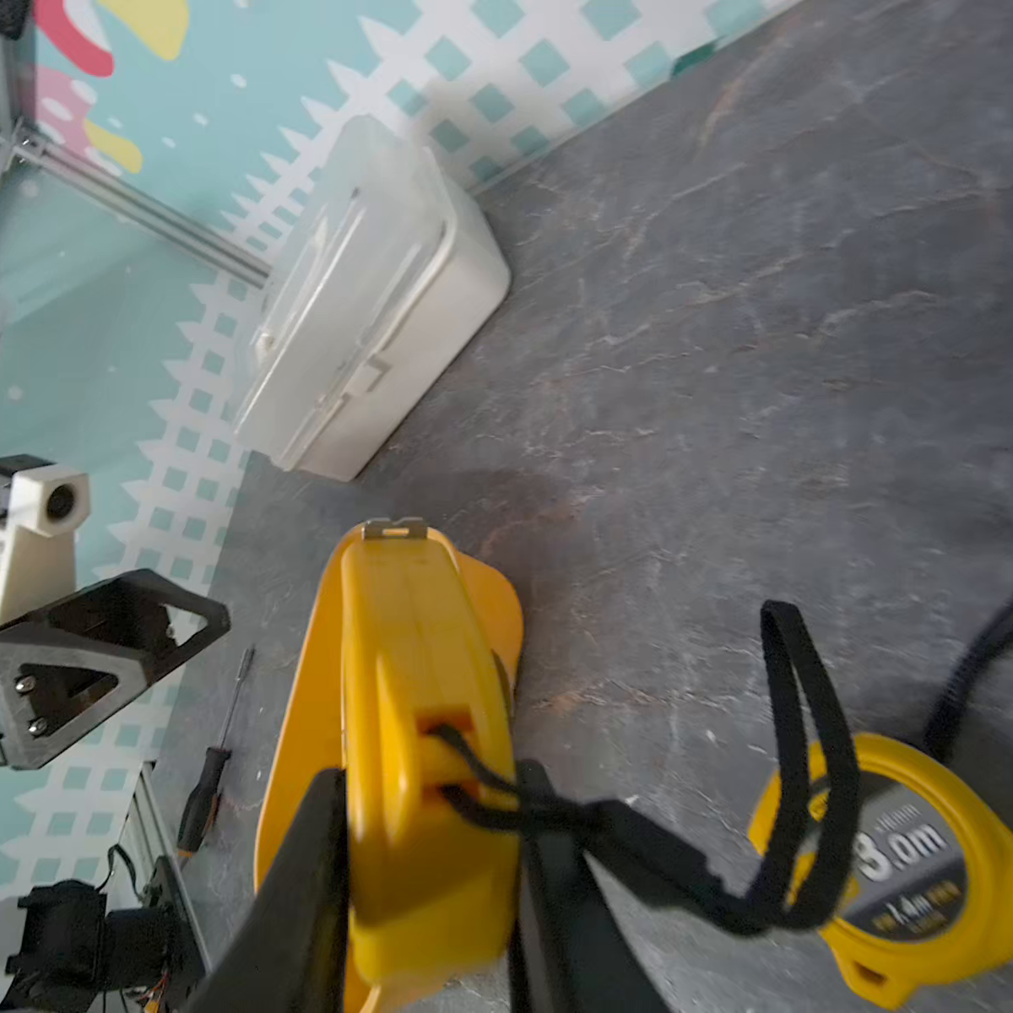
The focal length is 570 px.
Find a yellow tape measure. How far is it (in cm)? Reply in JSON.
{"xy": [950, 898], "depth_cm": 15.4}
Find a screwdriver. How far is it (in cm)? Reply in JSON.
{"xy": [208, 793], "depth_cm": 59.4}
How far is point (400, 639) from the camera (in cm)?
8.8
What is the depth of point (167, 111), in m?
0.635
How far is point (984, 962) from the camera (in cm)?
14.9
